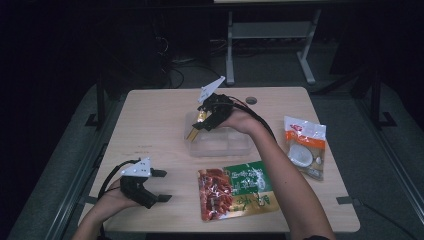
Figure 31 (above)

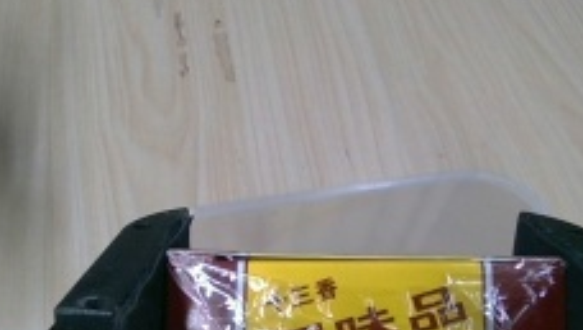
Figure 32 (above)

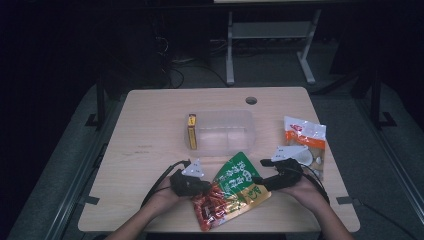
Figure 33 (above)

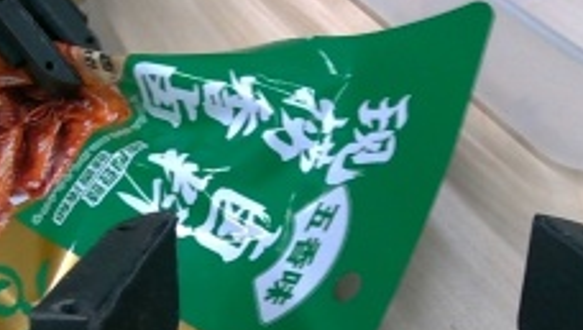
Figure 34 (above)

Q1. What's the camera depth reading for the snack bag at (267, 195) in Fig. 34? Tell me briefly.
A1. Estimated at 16.6 cm.

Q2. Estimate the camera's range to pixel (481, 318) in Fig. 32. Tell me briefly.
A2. I'd estimate 7.9 cm.

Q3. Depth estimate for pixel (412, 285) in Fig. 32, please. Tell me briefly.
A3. Around 7.9 cm.

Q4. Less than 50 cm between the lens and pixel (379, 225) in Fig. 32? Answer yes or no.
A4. yes

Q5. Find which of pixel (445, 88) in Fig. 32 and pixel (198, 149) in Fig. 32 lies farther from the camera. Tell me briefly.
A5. The more distant is pixel (445, 88) in Fig. 32.

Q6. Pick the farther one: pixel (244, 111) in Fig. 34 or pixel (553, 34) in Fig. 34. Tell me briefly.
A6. Pixel (244, 111) in Fig. 34 is farther.

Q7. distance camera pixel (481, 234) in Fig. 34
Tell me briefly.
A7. Pixel (481, 234) in Fig. 34 sits about 16.4 cm away.

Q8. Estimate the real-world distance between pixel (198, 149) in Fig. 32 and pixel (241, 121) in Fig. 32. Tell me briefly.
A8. Somewhere around 3.0 cm.

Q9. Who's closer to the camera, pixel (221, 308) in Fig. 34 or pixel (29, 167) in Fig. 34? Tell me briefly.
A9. It's pixel (221, 308) in Fig. 34.

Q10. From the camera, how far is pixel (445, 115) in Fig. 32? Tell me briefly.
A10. Looks like 32.8 cm.

